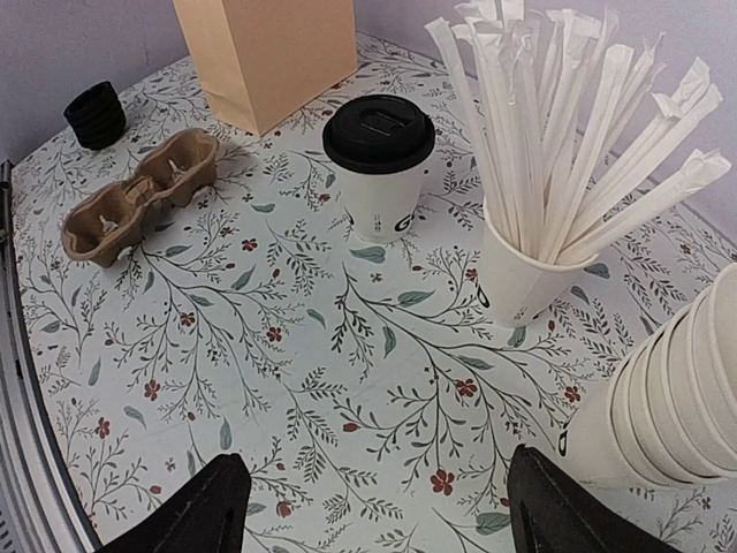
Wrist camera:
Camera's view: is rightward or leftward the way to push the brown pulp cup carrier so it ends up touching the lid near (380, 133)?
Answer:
Rightward
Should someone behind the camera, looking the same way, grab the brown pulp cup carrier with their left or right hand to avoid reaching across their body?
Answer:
Left
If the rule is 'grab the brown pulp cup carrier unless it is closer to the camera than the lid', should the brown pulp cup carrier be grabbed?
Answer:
Yes
